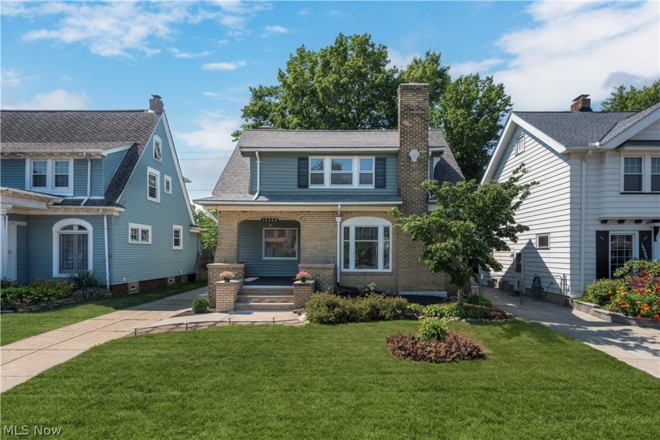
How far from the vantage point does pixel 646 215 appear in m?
12.6

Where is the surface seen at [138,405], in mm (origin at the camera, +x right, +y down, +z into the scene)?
(-2715, 2626, 5195)

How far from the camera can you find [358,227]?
524 inches

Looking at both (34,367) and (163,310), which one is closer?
(34,367)

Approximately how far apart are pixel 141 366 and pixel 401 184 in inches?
390

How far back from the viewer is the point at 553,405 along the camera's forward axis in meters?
5.27

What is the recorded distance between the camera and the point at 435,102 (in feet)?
98.9

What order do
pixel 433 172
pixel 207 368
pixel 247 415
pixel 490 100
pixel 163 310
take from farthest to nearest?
pixel 490 100, pixel 433 172, pixel 163 310, pixel 207 368, pixel 247 415

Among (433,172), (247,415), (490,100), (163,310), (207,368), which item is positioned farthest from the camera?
(490,100)

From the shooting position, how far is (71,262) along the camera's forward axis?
1529 cm

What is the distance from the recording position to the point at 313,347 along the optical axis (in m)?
7.69

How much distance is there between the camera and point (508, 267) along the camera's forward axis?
18.1 m

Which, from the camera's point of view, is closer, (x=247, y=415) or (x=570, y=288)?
(x=247, y=415)

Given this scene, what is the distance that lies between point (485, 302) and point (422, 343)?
479cm

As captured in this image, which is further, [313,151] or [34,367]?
[313,151]

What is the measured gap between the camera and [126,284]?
1628cm

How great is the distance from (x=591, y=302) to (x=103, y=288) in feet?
58.4

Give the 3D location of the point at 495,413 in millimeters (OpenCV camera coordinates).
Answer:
(2284, 2675, 5055)

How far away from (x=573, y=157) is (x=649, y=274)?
4.43 metres

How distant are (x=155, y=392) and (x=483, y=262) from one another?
828 cm

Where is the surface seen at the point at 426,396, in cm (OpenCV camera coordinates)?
(146, 267, 554)

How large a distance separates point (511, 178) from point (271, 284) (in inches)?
338

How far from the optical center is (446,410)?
5.12 metres
